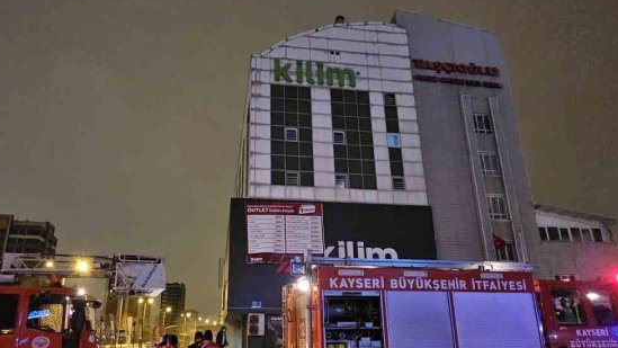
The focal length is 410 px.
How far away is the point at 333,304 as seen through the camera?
8258 millimetres

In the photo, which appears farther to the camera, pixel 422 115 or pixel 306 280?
pixel 422 115

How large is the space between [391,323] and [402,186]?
27175 millimetres

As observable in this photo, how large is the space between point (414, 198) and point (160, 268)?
2570 cm

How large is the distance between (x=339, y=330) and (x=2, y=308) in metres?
6.61

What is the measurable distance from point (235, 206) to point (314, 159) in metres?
7.58

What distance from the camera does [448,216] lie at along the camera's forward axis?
3437 cm

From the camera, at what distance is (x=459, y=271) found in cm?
880

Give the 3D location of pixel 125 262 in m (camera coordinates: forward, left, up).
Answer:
(11.57, 5.42, -2.62)

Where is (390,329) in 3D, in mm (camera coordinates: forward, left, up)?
(8022, -1571, -3064)

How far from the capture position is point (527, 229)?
3523 cm

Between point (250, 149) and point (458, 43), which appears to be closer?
point (250, 149)

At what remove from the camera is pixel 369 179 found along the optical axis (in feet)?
112

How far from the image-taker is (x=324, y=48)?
38311mm

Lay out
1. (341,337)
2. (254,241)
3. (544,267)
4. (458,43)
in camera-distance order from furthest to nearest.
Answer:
(458,43) → (544,267) → (254,241) → (341,337)

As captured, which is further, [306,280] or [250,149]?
[250,149]

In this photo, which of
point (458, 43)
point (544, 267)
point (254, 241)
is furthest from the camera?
point (458, 43)

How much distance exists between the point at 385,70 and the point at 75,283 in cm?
3334

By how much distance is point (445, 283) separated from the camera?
8740mm

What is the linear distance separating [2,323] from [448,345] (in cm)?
877

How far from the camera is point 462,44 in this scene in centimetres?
4259

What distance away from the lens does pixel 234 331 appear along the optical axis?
31.1m

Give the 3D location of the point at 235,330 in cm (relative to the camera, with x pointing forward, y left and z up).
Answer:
(3089, 575, -1225)
